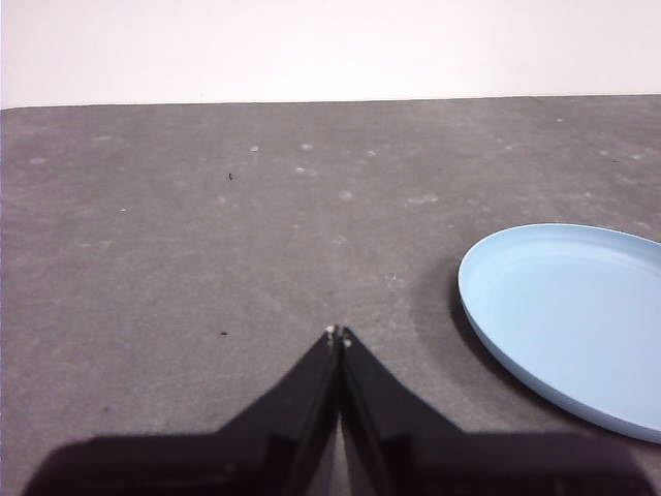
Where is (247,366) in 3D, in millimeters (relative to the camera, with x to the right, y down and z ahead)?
(-54, 70, 280)

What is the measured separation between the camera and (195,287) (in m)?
0.34

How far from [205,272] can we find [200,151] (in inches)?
10.20

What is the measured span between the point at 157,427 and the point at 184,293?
0.11 meters

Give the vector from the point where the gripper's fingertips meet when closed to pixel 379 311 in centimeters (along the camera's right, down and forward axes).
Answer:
(2.8, 1.4, 20.4)

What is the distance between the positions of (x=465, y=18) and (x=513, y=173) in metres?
0.34

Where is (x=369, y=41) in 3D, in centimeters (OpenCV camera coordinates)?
(4.8, -32.6, 74.0)

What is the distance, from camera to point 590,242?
1.254ft

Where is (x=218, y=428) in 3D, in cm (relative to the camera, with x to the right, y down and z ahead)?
(-6.2, 9.3, 24.4)

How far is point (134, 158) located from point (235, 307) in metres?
0.30

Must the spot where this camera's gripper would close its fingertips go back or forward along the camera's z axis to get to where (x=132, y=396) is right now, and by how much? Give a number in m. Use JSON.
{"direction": "forward", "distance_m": 0.136}

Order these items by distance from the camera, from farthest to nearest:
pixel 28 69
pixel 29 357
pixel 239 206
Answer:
pixel 28 69 → pixel 239 206 → pixel 29 357

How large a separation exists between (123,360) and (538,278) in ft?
0.96

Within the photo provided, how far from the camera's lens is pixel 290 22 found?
0.70 m

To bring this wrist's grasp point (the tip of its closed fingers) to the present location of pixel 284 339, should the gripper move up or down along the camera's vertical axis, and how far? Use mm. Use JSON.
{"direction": "down", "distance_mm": 28}

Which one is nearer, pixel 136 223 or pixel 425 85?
pixel 136 223

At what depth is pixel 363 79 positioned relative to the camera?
76.9 cm

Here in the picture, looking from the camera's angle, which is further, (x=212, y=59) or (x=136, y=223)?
(x=212, y=59)

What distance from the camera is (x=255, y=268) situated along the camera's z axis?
365 mm

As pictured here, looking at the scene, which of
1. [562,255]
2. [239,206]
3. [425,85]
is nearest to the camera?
[562,255]

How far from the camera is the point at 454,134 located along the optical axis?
25.53 inches

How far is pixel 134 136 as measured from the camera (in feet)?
1.97

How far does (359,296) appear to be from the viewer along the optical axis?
1.117 ft

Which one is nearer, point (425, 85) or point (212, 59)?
point (212, 59)

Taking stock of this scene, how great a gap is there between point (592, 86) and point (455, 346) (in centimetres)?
75.9

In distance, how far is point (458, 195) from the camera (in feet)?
1.61

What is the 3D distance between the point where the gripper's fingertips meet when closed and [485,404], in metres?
0.17
